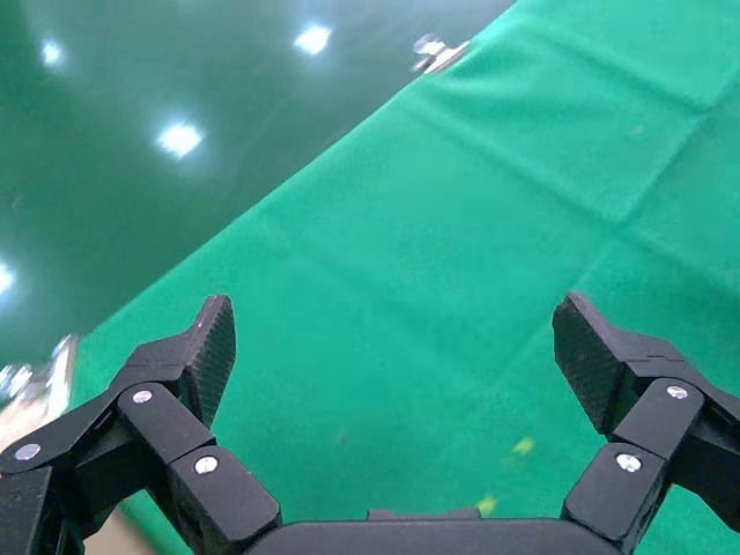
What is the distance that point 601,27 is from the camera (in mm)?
784

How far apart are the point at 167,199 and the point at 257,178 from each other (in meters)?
0.105

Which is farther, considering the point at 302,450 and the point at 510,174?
the point at 510,174

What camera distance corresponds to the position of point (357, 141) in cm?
63.3

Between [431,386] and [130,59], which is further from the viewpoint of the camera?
[130,59]

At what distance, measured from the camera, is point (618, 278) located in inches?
22.04

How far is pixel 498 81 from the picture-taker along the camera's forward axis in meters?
0.705

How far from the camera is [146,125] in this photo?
625 millimetres

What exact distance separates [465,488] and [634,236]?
1.164 feet

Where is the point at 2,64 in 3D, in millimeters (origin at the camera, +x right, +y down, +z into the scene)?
(-493, -287, 664)

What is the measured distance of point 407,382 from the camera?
487mm

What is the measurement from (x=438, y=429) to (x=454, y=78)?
48.3 centimetres

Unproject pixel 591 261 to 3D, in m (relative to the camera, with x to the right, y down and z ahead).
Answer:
(0.248, -0.018, 0.568)

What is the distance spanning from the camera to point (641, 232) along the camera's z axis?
59.1cm

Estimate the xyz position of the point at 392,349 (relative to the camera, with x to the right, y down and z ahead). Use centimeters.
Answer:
(2.2, 7.2, 50.2)

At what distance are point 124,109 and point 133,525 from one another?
49.2 centimetres

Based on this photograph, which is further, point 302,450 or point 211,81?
point 211,81

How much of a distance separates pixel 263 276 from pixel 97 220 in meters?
0.201

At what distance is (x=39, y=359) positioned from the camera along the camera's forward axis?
472 millimetres

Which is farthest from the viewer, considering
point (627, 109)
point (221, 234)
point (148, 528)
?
point (627, 109)

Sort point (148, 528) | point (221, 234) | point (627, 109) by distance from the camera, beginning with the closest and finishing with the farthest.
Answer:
point (148, 528) < point (221, 234) < point (627, 109)

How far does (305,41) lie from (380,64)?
0.380 ft

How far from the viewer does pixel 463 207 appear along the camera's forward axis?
59.5 centimetres
